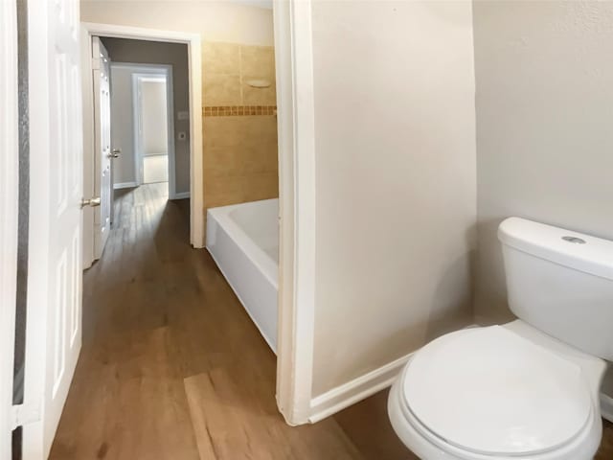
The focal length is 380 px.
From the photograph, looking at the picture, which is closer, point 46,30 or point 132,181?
point 46,30

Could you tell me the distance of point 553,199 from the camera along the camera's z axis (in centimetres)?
143

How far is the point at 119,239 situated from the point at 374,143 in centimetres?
319

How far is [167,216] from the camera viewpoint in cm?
470

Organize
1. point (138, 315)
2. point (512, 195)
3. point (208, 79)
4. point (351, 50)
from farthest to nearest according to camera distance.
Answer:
point (208, 79) > point (138, 315) > point (512, 195) > point (351, 50)

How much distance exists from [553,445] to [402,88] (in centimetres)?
117

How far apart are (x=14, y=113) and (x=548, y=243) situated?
158 centimetres

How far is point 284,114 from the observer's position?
47.9 inches

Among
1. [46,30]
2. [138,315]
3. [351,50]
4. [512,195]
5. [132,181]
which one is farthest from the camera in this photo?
[132,181]

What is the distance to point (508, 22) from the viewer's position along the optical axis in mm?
1482

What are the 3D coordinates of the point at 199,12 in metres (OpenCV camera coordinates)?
(-0.87, -1.76, 3.08)

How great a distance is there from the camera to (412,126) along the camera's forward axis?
4.82ft

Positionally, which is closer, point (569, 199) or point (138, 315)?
point (569, 199)

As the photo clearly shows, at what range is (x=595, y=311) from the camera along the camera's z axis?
3.83 ft

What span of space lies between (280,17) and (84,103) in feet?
7.65

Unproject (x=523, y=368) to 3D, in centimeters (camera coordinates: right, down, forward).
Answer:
(63, 40, 110)

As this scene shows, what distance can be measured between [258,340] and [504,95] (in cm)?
163

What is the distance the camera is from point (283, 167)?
4.14ft

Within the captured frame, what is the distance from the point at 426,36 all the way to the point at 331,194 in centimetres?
74

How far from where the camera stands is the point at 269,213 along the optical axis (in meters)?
3.48

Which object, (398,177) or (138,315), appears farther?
(138,315)

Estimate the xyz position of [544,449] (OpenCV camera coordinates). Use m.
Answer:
(0.53, 0.49, 0.85)

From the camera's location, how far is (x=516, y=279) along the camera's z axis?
1.36 meters
